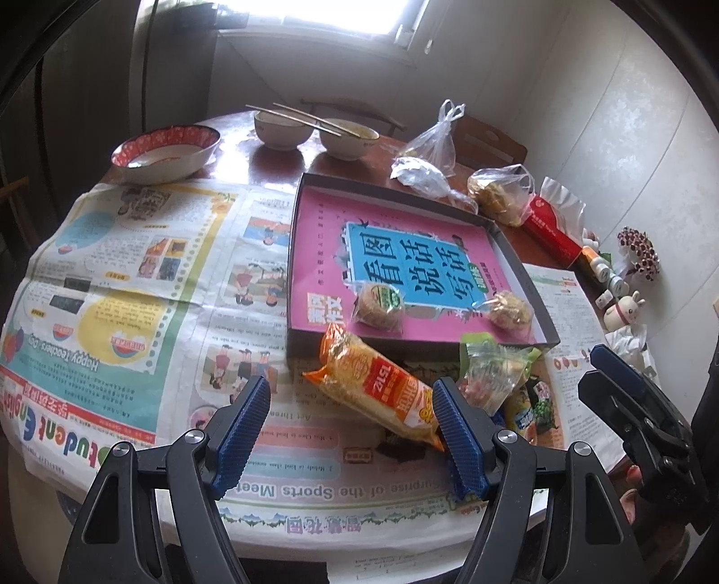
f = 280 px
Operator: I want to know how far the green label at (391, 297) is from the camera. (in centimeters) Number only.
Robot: 22.9
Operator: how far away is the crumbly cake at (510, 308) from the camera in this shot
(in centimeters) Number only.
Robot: 26.2
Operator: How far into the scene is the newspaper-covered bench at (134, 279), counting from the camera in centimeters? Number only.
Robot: 19.6
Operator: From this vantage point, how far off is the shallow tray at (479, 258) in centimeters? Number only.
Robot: 35.6
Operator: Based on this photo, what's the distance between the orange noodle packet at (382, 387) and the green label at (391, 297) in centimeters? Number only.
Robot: 9.1
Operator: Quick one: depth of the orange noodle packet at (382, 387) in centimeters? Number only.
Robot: 15.9
